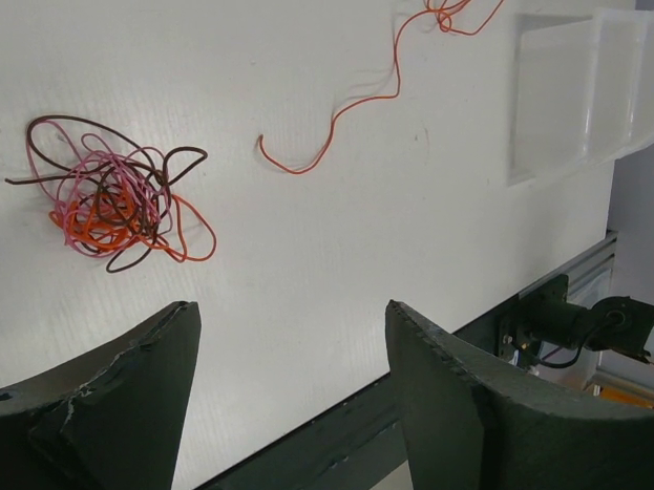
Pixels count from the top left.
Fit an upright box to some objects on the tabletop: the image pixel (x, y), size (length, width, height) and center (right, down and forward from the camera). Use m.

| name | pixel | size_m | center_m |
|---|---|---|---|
| tangled string bundle | [122, 209] | [0.104, 0.088, 0.046] | [-0.105, -0.024, 0.249] |

